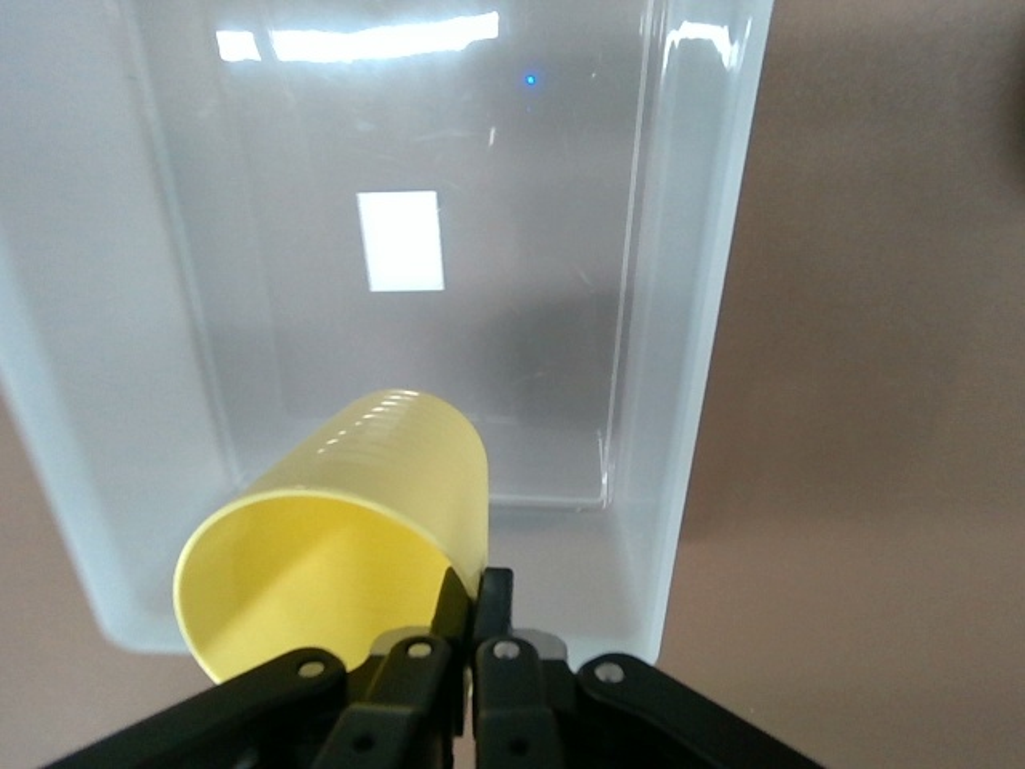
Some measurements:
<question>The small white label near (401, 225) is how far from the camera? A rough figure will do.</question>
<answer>The camera is 28 cm from the small white label near (401, 225).</answer>
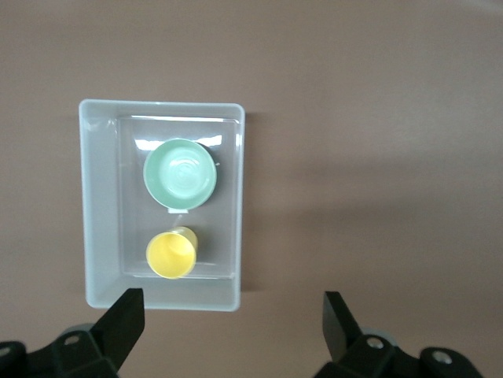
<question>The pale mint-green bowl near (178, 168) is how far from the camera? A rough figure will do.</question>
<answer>The camera is 56 cm from the pale mint-green bowl near (178, 168).</answer>
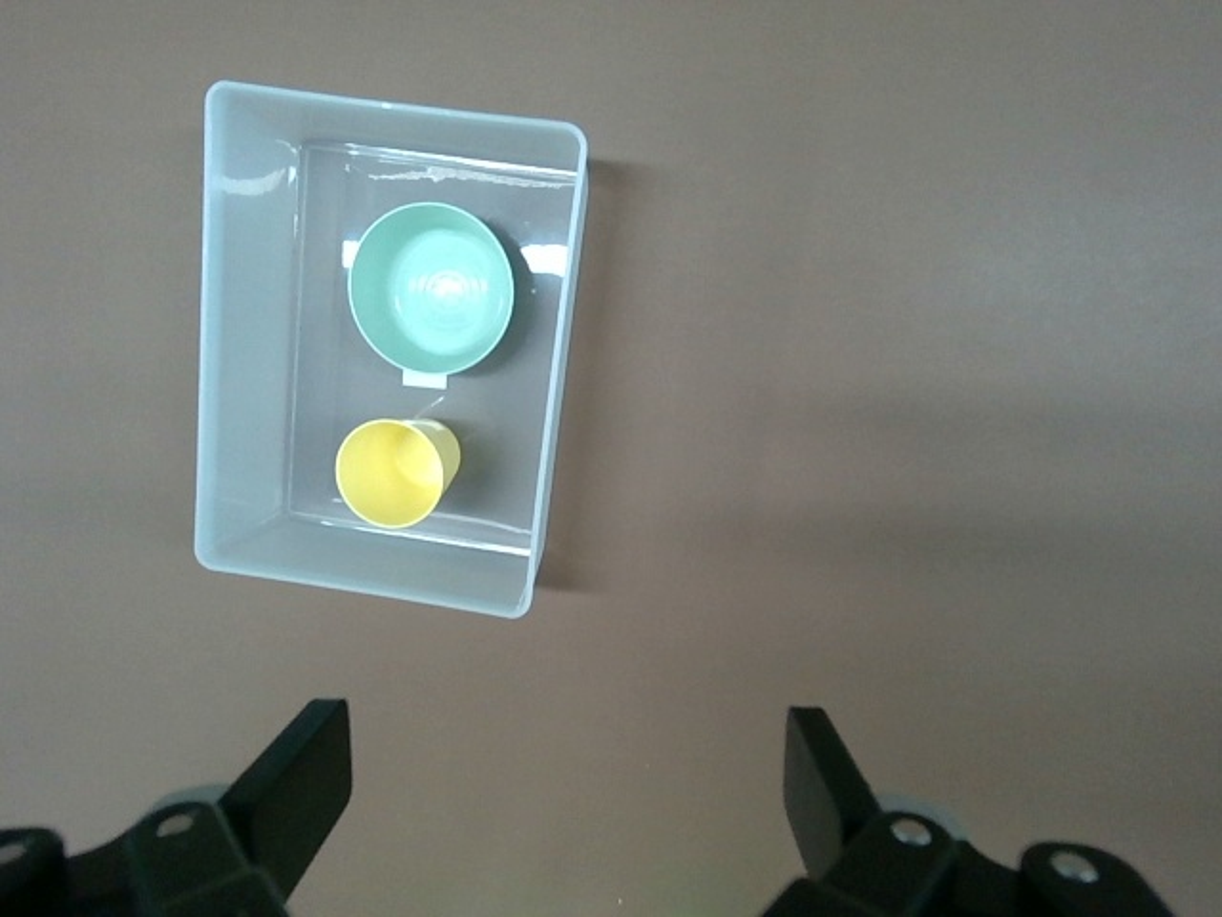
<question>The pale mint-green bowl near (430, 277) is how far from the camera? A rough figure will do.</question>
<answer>The camera is 57 cm from the pale mint-green bowl near (430, 277).</answer>
